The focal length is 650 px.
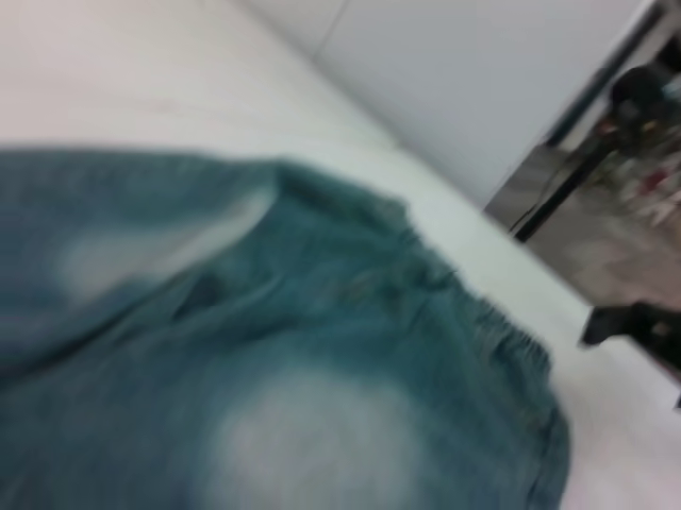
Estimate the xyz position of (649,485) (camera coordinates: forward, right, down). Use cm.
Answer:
(52.5, 25.4, 18.2)

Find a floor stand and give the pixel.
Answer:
(577, 173)

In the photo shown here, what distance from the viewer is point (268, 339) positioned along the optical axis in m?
0.36

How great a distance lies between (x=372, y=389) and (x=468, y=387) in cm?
9.1

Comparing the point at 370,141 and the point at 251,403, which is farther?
the point at 370,141

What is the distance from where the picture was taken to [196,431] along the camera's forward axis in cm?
28.2

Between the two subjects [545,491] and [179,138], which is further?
[179,138]

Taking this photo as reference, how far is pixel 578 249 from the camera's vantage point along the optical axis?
369.5cm

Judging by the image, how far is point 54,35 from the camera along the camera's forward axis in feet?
1.90

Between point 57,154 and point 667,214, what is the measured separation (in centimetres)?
482.3

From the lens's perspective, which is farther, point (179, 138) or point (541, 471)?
point (179, 138)

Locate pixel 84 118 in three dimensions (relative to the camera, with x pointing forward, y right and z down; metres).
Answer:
(0.482, -0.183, -0.104)

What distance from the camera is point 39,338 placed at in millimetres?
254

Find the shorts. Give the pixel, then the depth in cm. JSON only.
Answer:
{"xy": [319, 351], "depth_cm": 38.6}

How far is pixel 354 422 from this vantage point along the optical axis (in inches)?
14.19

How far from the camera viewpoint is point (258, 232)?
1.535 feet

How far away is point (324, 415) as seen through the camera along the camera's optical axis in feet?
1.14

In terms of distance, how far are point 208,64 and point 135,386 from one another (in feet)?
1.86

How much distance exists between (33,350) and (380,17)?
90.6 cm
